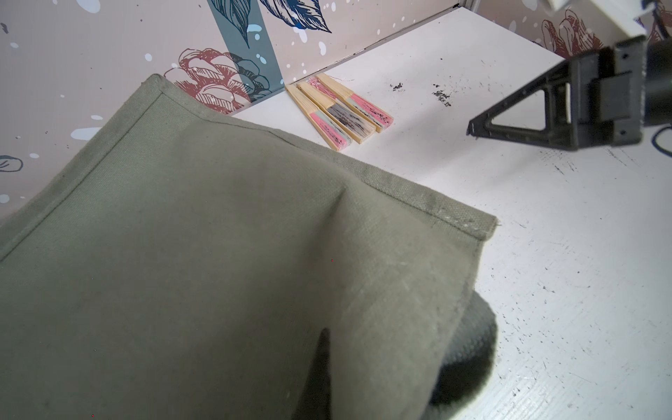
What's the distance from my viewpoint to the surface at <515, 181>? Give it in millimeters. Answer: It's roughly 375 millimeters from the lens.
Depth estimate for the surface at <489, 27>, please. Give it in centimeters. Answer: About 58.4 centimeters.
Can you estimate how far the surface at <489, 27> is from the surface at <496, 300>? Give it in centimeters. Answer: Looks like 62.6 centimeters.
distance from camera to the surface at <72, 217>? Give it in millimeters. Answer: Approximately 164 millimeters.
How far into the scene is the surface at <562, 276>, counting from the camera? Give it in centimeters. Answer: Looks like 30.6 centimeters.
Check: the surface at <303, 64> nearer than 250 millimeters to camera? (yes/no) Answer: No.
